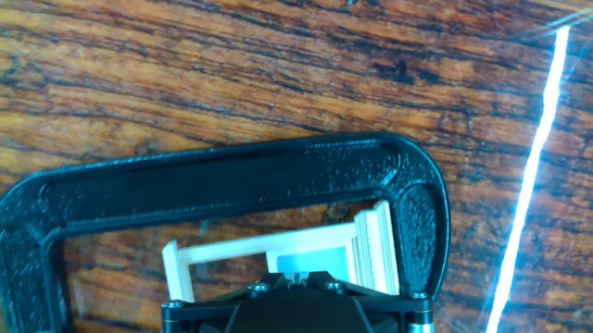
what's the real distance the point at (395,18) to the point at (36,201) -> approx. 26.0 cm
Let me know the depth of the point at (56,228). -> approx. 26.5 cm
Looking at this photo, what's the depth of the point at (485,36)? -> approx. 28.9 cm
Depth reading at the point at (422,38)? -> approx. 28.6 cm
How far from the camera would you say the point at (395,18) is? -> approx. 28.3 cm
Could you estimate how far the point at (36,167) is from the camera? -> approx. 27.3 cm
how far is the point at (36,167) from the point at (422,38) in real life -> approx. 27.0 cm
